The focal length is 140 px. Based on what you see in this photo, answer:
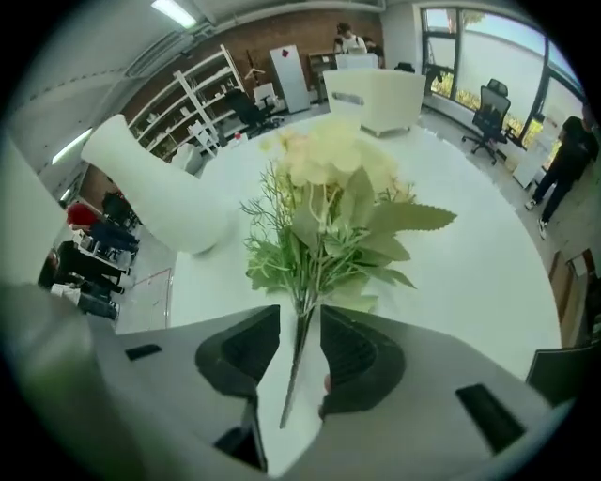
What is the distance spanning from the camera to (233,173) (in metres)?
0.31

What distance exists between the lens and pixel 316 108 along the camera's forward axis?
2453 millimetres

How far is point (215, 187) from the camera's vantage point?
0.30 m

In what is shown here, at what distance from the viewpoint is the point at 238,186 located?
0.911 ft

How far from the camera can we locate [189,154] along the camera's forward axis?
220.2 centimetres

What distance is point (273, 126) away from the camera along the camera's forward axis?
7.504 feet

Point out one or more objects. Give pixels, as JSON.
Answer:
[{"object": "thin green stem", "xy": [297, 359]}, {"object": "flowers", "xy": [330, 188]}]

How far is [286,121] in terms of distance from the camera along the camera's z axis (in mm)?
2376

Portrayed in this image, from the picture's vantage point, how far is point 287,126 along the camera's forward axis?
35.6 cm
